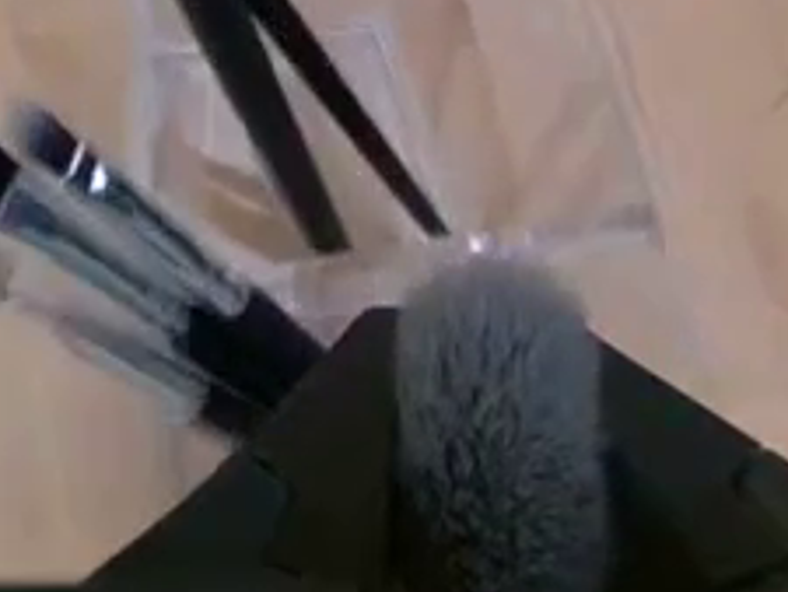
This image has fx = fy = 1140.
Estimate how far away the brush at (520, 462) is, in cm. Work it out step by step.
Actual size ≈ 1.4 cm
Edges: (394, 462), (604, 462)
Size in the image = 604 − 394 = 210 px
Depth = focal length × actual size ÷ size in the image = 1140 × 1.4 ÷ 210 = 7.6 cm
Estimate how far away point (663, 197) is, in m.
0.233
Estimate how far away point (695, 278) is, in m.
0.231
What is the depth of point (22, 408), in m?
0.199
